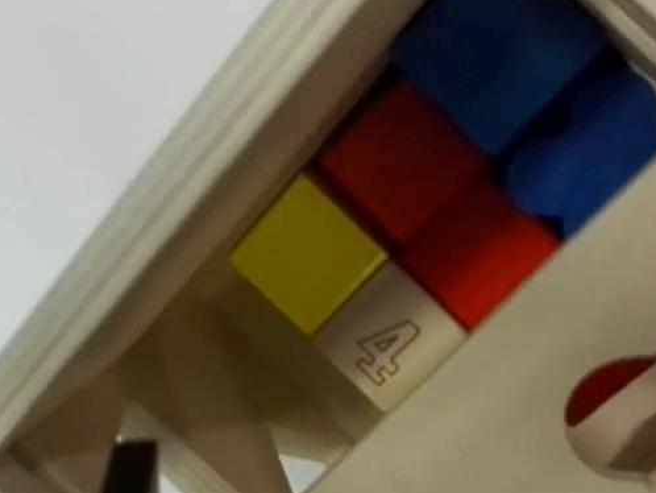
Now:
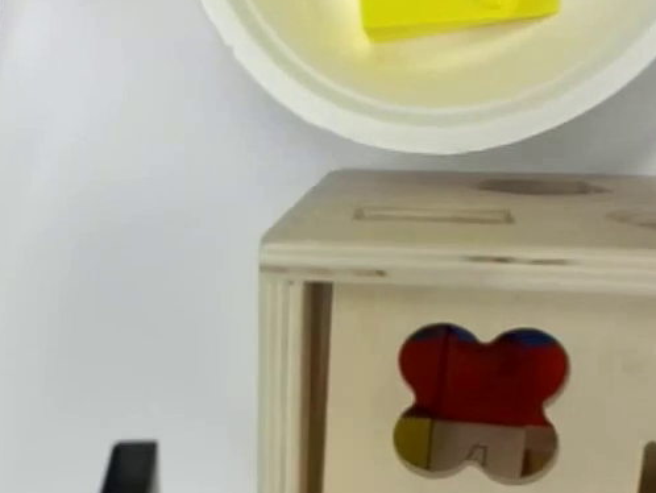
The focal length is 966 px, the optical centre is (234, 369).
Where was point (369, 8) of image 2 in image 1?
out of view
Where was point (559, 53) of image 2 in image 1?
out of view
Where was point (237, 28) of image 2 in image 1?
out of view
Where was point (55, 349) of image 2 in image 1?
out of view
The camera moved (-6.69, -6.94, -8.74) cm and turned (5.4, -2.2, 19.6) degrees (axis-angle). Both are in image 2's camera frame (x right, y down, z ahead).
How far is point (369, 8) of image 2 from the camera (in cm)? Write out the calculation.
Match in image 1: out of view, so can't triangulate
Depth: about 30.0 cm
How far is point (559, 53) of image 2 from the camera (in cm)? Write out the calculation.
Match in image 1: out of view, so can't triangulate
Depth: about 28.7 cm
